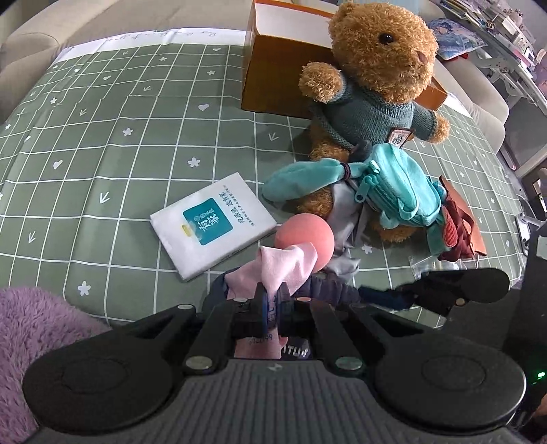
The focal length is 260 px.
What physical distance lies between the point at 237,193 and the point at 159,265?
0.326 ft

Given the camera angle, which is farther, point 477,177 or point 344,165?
point 477,177

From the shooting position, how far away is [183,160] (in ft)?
0.867

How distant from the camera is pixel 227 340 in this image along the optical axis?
7.2 centimetres

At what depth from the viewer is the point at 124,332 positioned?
0.219 feet

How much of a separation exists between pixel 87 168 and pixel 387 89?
0.338m

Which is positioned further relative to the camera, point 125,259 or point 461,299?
point 125,259

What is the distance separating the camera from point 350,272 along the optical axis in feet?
0.804

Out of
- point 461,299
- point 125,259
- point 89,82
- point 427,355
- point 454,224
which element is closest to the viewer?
point 427,355

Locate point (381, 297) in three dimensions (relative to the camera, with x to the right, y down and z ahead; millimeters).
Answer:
(88, 57, 194)

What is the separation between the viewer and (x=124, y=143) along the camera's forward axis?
0.845ft

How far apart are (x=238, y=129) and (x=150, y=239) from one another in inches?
6.76

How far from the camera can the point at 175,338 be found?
73 mm

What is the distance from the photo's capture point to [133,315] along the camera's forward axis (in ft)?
0.609

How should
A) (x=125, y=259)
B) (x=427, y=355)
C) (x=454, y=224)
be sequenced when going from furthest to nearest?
(x=454, y=224) > (x=125, y=259) > (x=427, y=355)

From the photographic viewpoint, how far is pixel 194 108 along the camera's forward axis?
30.3cm

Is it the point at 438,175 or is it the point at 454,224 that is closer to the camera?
the point at 454,224

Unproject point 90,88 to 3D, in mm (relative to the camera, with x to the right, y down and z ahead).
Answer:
(-301, -228, 287)

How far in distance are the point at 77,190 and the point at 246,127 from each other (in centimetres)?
22.1

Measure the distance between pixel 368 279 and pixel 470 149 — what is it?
49.2cm

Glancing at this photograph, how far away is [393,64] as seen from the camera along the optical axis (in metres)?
0.172

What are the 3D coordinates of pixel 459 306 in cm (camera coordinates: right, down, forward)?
(13.1, 5.5, 14.0)

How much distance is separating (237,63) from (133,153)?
0.253m
